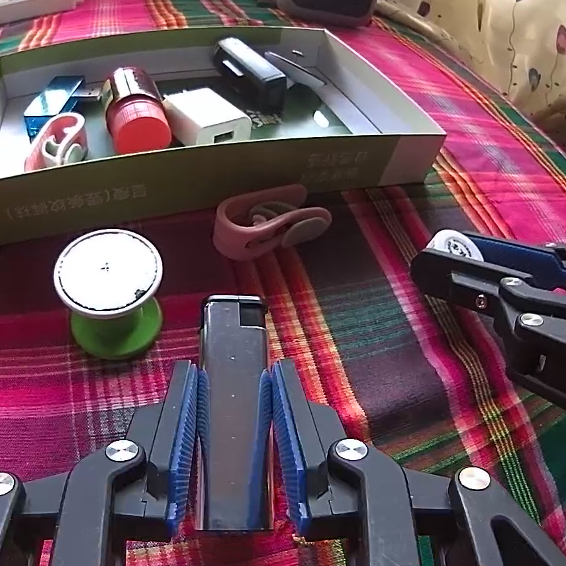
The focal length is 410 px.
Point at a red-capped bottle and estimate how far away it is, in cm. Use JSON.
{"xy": [136, 115], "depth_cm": 17.6}
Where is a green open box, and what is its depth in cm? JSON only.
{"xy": [166, 188], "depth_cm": 16.4}
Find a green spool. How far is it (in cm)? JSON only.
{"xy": [110, 297], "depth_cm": 11.4}
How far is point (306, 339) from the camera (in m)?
0.15
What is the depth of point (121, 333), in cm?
13.5
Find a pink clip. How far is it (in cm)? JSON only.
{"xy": [272, 228], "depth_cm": 15.8}
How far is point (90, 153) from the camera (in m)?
0.20
